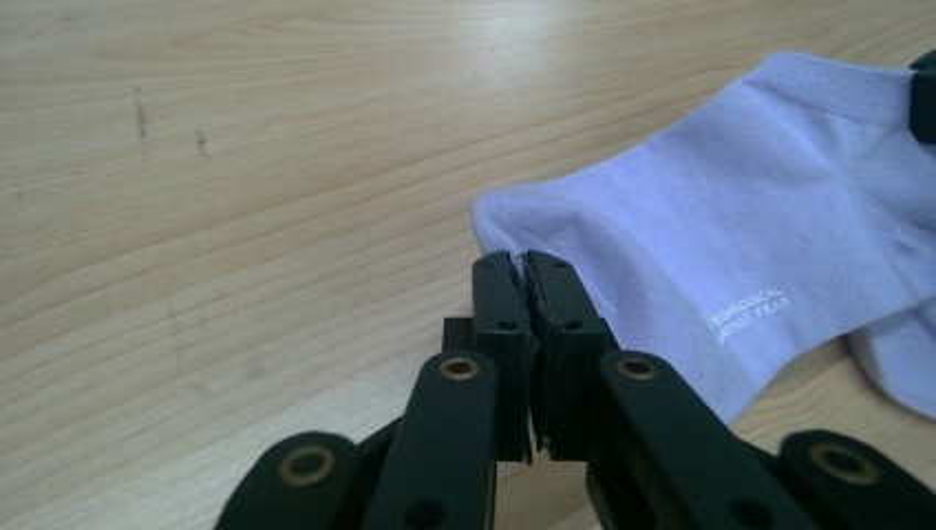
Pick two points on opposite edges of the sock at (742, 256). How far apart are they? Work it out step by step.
True size ≈ 8.2 cm
Edges: (678, 122), (790, 355)
Size in pixels = sqrt((790 - 678)^2 + (355 - 122)^2) = 259 px
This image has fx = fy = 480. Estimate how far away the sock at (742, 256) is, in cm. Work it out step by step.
Distance = focal length * true size / size in pixels = 480 * 8.2 / 259 = 15.2 cm
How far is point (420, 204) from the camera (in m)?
0.191
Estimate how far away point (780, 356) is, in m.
0.143
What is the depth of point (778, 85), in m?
0.150
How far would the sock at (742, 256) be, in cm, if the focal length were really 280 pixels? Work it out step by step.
Distance = focal length * true size / size in pixels = 280 * 8.2 / 259 = 8.9 cm
